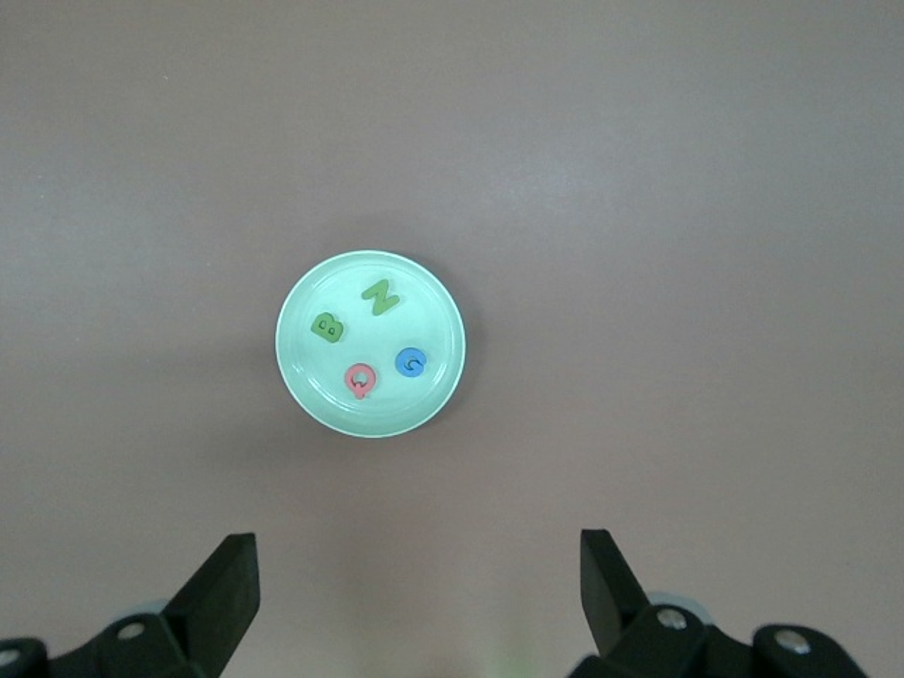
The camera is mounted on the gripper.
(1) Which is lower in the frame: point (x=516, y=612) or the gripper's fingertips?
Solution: point (x=516, y=612)
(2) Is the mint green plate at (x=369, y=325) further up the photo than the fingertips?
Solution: yes
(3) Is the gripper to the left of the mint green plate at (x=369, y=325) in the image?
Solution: no
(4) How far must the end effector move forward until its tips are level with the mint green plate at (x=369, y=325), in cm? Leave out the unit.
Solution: 43.0
